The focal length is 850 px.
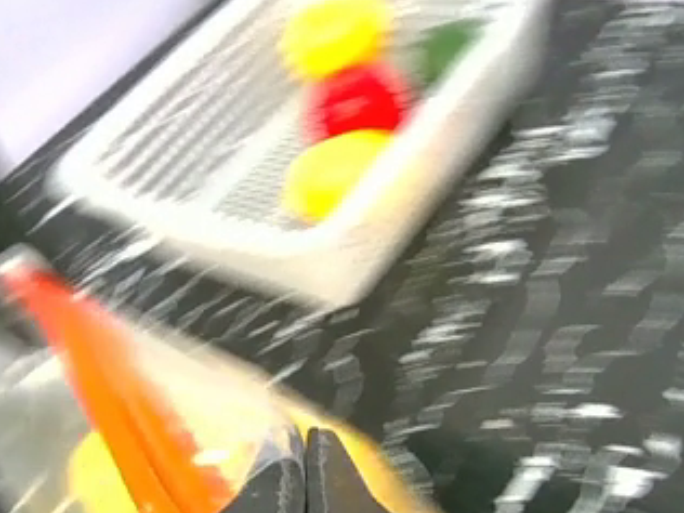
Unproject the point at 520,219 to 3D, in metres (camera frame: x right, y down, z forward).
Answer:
(0.125, -0.025, 0.606)

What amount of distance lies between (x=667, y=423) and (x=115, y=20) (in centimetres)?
75.8

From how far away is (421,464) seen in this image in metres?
0.484

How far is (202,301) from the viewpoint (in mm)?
638

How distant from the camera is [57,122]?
3.065ft

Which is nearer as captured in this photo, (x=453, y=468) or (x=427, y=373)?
(x=453, y=468)

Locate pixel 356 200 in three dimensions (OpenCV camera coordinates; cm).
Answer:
(0.8, -3.3, 51.0)

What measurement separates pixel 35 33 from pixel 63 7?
0.044 metres

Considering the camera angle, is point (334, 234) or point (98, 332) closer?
point (98, 332)

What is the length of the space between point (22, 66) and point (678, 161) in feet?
2.145

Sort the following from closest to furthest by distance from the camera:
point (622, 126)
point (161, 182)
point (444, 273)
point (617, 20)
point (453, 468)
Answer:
1. point (453, 468)
2. point (444, 273)
3. point (622, 126)
4. point (161, 182)
5. point (617, 20)

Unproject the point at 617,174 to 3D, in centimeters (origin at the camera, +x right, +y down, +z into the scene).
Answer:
(19.5, -5.7, 61.3)

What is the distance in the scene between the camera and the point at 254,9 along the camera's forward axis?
75.1cm

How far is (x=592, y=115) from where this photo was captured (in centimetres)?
66.8

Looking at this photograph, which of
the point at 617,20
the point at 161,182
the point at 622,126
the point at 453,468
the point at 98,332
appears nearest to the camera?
the point at 98,332

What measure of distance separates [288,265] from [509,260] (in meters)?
0.154

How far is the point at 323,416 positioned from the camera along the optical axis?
527 millimetres

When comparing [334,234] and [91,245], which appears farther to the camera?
[91,245]

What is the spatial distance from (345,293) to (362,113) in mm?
150

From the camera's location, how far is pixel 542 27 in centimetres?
77.5

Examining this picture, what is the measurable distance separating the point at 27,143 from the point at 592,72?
1.896ft

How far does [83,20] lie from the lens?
941 millimetres

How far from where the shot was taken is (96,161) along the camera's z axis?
0.640 metres
